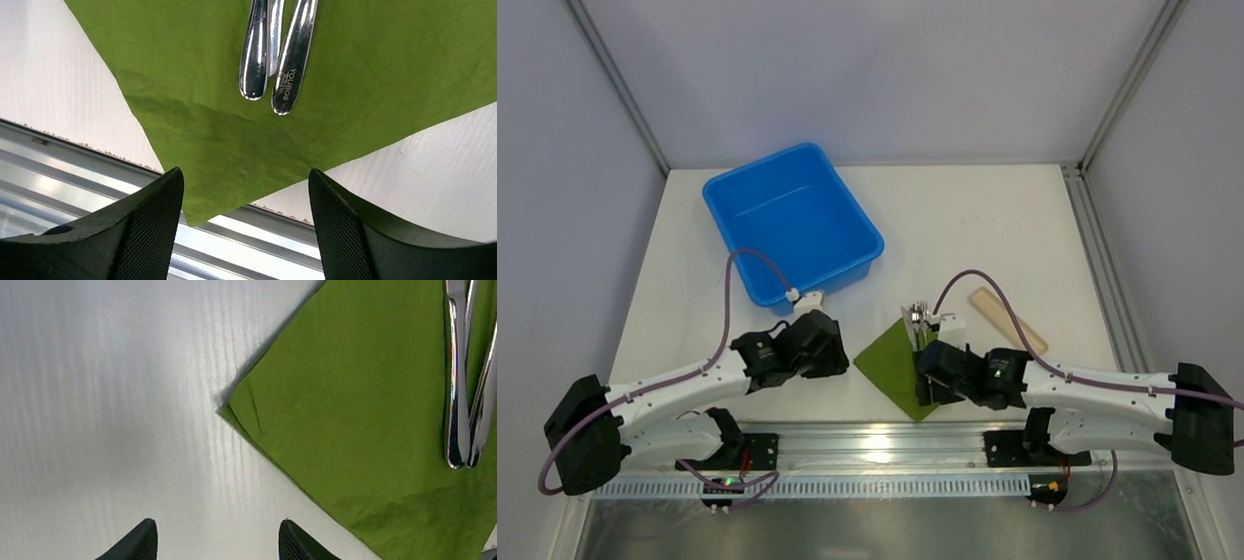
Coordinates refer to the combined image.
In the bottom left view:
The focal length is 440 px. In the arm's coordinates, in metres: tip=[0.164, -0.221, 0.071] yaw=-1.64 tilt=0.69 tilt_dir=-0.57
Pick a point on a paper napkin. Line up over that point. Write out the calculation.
Paper napkin: at (371, 407)
Going straight down, the gripper lands at: (169, 483)
Offset right in the picture: about 0.108 m
Offset up in the picture: about 0.031 m
Picture right, in the arm's axes = (cos(yaw), sin(yaw)) = (cos(-1.64), sin(-1.64)) = (-0.069, -0.998)
Picture up, in the arm's axes = (-sin(yaw), cos(yaw)) = (0.998, -0.069)
Move = offset right * picture right + offset up * picture up = 0.108 * (-0.069, -0.998) + 0.031 * (0.998, -0.069) = (0.023, -0.110) m
Target = tip + move = (0.164, -0.221) + (0.023, -0.110) = (0.187, -0.331) m
Length of the move = sqrt(0.023^2 + (-0.110)^2) = 0.112 m
Already lined up (within 0.02 m)? 0.112 >= 0.02, so no
